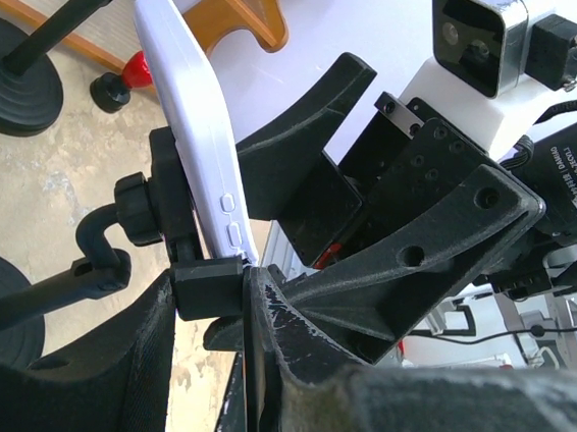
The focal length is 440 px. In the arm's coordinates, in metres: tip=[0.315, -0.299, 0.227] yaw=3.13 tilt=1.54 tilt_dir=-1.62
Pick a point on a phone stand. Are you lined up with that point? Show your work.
Phone stand: pixel (154, 206)
Spot straight below the gripper: (216, 277)
Gap right in the image ≈ -0.025 m
Gap up in the image ≈ 0.018 m
Image right, in the arm's axes = (cos(yaw), sin(yaw)) = (cos(3.13), sin(3.13)) = (-1.000, 0.012)
Image up, in the arm's axes = (-sin(yaw), cos(yaw)) = (-0.012, -1.000)
Move = gap right × image right + gap up × image up = -0.025 × (-1.000, 0.012) + 0.018 × (-0.012, -1.000) = (0.025, -0.018) m
Goal = tip + move = (0.315, -0.299) + (0.025, -0.018) = (0.340, -0.317) m
Length of the move = √(0.025² + (-0.018)²) = 0.031 m
Lined up (within 0.02 m)? 0.031 ≥ 0.02, so no
